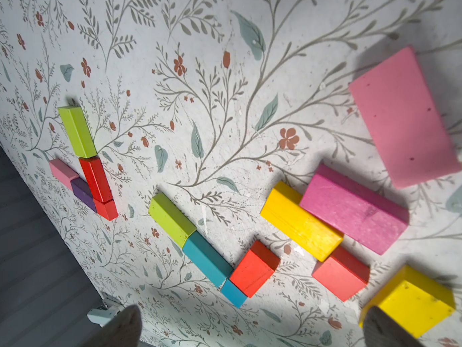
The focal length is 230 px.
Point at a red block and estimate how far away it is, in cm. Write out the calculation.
Position in the image: (341, 273)
Edges: (328, 290), (355, 257)
Size in pixels = √((355 − 328)² + (290 − 257)²) = 43 px
Actual size ≈ 3.2 cm
Depth = focal length × actual size / size in pixels = 230 × 3.2 / 43 = 17.1 cm
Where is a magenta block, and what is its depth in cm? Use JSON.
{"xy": [361, 213], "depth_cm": 14.0}
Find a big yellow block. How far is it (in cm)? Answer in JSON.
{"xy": [412, 298], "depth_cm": 14.5}
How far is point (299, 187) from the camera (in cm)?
17.2
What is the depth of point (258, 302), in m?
0.260
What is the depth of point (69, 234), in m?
0.534
